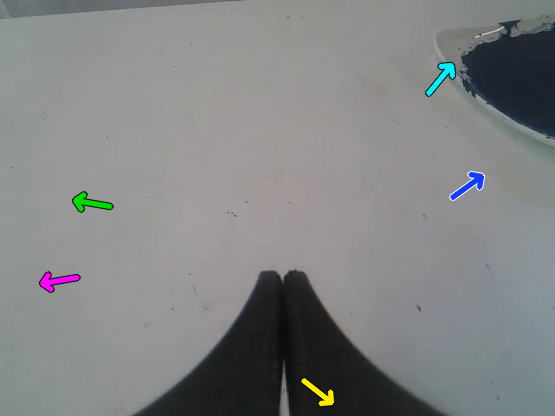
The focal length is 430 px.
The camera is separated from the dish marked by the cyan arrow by 17 in.
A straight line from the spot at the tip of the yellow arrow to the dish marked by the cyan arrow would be 17 in long.
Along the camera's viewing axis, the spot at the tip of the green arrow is 12 in out.
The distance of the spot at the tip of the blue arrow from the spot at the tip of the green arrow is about 12 in.
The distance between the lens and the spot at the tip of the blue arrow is 13 in.
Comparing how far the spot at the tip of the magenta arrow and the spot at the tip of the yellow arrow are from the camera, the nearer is the spot at the tip of the yellow arrow.
